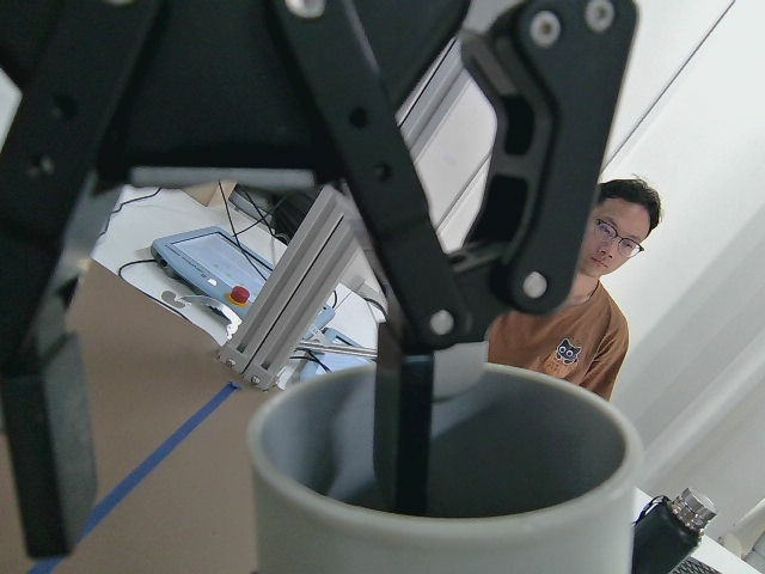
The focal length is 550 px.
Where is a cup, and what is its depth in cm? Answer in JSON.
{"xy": [534, 459], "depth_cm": 14.7}
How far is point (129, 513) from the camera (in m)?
0.395
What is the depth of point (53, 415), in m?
0.105
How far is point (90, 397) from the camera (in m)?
0.464
